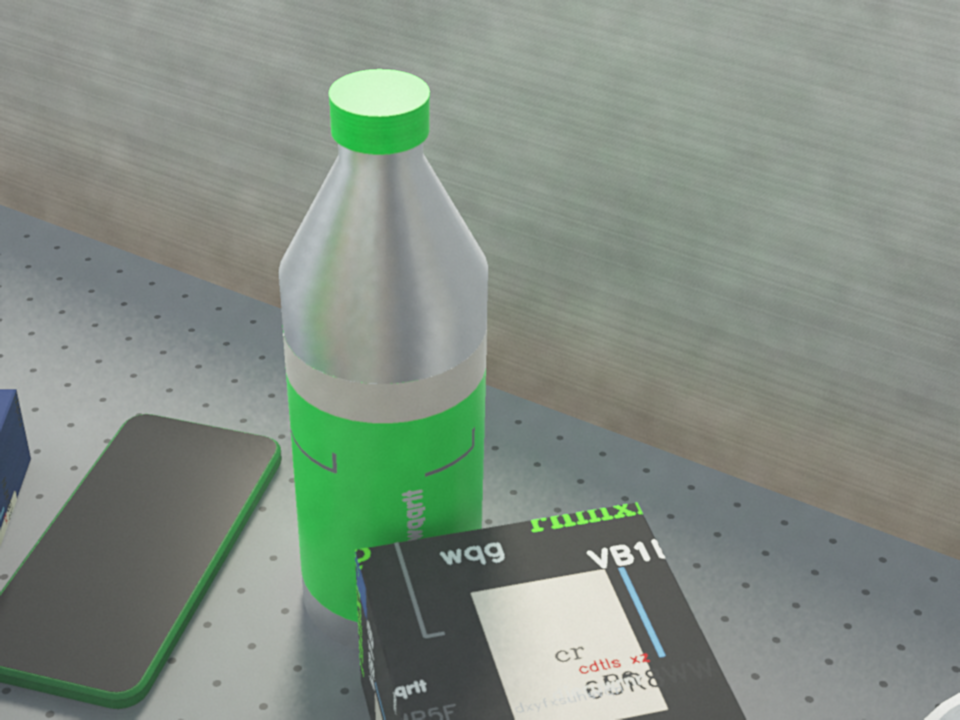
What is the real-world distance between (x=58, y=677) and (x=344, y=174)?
211mm

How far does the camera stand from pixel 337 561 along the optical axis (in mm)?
532

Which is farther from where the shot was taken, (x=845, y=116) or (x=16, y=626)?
(x=845, y=116)

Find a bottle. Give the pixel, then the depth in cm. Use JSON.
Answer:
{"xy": [381, 348], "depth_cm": 47.1}

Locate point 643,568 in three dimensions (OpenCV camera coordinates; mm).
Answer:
(54, 68, 498)

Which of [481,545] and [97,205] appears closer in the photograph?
[481,545]

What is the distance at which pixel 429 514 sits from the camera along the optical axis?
0.52 m

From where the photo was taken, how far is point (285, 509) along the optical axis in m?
0.62

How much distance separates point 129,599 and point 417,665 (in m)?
0.15

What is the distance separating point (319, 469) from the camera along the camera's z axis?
511mm

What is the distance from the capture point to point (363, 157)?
455mm

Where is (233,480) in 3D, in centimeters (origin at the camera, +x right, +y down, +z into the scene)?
(-10.0, 4.9, 61.7)

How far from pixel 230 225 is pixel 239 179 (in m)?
0.03

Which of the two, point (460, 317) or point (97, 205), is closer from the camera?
point (460, 317)

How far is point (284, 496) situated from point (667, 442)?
0.683 feet

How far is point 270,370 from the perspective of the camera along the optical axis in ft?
2.26

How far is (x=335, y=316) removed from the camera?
46.8 centimetres

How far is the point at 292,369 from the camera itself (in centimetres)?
49.8
